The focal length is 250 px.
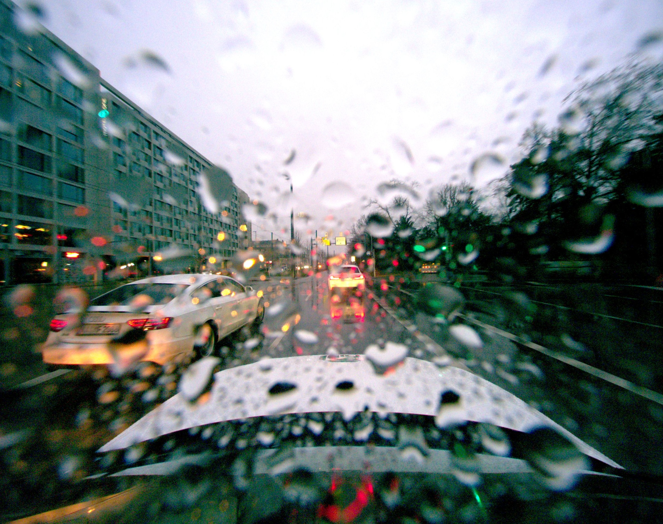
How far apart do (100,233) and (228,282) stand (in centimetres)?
5101

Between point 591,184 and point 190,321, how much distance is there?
154ft

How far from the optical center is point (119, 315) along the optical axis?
2.77 meters

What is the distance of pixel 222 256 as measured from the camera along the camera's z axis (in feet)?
258

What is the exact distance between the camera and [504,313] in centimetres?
692

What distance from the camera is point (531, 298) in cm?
929

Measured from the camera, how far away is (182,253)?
59.0 metres

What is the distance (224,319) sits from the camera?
457 cm

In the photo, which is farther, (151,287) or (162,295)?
(151,287)

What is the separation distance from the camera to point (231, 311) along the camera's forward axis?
4830 millimetres

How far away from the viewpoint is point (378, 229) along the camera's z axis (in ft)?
138

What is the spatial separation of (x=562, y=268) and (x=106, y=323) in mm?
23733

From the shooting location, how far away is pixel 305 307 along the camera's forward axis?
26536 millimetres

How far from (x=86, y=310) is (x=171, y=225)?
63.5m

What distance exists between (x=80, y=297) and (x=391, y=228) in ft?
149

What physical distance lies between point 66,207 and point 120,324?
2012 inches

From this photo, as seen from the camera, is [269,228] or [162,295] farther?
[269,228]

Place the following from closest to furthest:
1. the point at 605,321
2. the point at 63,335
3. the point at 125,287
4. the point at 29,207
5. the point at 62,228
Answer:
the point at 63,335 < the point at 125,287 < the point at 605,321 < the point at 29,207 < the point at 62,228

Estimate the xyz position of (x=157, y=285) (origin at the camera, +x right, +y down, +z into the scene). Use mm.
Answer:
(-2519, 347, 3501)

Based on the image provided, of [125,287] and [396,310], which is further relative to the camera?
[396,310]

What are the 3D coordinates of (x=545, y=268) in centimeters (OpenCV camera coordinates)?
(1586, 60, 1879)

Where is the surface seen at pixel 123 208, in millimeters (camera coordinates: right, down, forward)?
(-37459, -9130, 43770)

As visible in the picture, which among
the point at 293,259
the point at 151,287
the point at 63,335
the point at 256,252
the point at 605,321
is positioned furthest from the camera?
the point at 256,252
